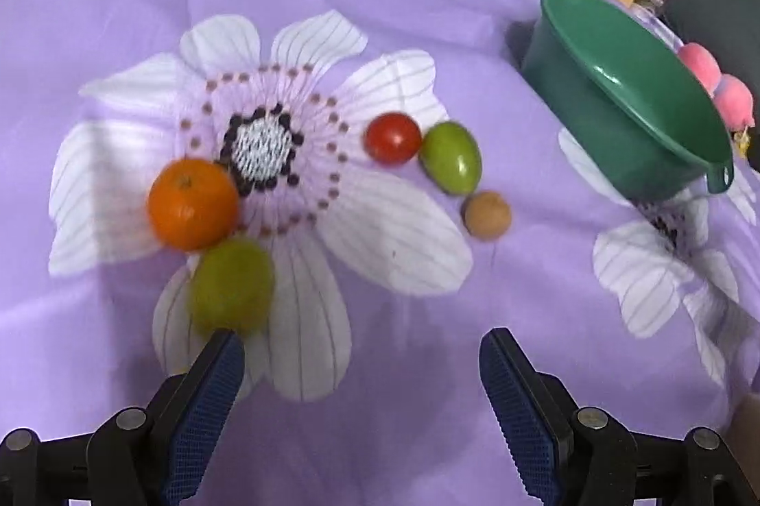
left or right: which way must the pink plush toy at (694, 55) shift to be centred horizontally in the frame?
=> left
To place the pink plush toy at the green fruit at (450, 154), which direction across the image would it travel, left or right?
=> left
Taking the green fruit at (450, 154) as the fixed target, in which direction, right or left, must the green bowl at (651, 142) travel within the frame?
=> left
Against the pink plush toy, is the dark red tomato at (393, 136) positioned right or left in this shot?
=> left
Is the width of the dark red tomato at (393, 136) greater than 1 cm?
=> yes
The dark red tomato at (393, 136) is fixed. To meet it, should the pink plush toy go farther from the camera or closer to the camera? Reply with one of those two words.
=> closer
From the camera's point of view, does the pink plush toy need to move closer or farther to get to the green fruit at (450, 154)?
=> closer
